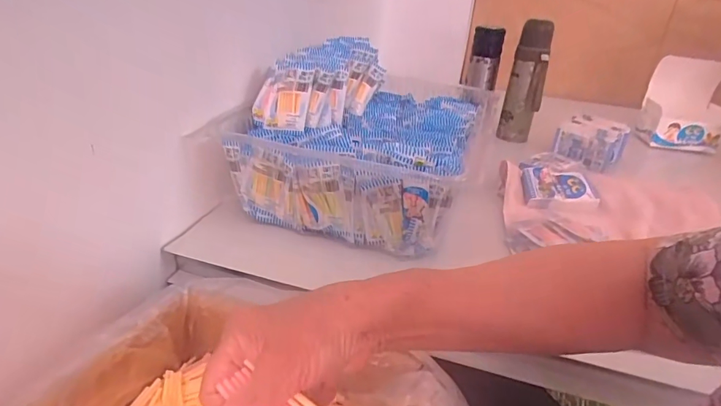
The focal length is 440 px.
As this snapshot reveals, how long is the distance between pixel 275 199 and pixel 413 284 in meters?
0.326

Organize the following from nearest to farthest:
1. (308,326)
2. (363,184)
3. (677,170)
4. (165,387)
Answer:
1. (308,326)
2. (165,387)
3. (363,184)
4. (677,170)

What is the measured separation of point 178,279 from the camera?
1.865ft

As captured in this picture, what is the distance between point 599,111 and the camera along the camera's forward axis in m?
1.353

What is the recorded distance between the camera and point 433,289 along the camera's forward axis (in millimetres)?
278

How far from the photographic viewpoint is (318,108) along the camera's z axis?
627mm

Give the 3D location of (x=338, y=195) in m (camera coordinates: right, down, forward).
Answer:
(-0.027, -0.009, 0.530)

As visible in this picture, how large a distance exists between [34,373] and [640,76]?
1642mm

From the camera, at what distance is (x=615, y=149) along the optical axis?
0.844 metres

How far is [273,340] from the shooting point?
24.6cm

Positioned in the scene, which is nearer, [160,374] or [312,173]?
[160,374]

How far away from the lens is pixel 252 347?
0.253m

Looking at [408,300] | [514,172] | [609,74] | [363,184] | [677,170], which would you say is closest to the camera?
[408,300]

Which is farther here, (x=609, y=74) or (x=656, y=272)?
(x=609, y=74)

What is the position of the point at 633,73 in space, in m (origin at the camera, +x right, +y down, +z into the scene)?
(0.791, -0.376, 1.270)

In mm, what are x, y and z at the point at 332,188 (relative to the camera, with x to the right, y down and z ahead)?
(-34, -17, 531)

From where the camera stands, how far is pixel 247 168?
0.550 metres

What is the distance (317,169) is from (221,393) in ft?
1.013

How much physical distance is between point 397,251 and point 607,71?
3.632 feet

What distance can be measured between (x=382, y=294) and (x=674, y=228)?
576mm

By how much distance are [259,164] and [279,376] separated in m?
0.346

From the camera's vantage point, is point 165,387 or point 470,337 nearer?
point 470,337

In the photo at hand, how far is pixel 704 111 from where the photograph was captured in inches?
40.53
